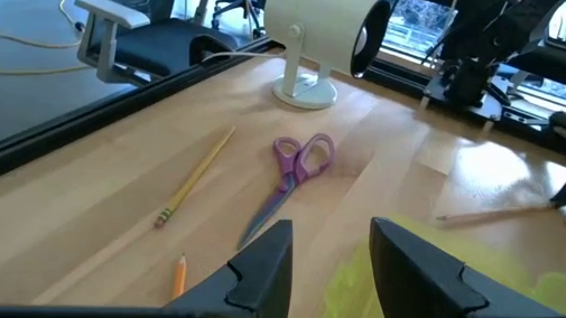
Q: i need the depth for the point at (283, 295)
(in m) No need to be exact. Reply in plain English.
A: The point at (283, 295) appears at a camera distance of 0.08 meters.
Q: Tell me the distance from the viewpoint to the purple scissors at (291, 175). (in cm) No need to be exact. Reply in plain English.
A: The camera sees the purple scissors at (291, 175) at a depth of 42 centimeters.
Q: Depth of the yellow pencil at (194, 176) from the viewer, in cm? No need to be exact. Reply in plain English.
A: The yellow pencil at (194, 176) has a depth from the camera of 39 centimeters.
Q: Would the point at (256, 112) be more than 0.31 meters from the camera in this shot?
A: Yes
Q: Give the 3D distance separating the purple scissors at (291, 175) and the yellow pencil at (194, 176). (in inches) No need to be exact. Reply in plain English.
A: distance from the purple scissors at (291, 175) to the yellow pencil at (194, 176) is roughly 4 inches
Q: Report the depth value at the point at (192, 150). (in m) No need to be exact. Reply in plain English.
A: In camera coordinates, the point at (192, 150) has a depth of 0.44 meters.
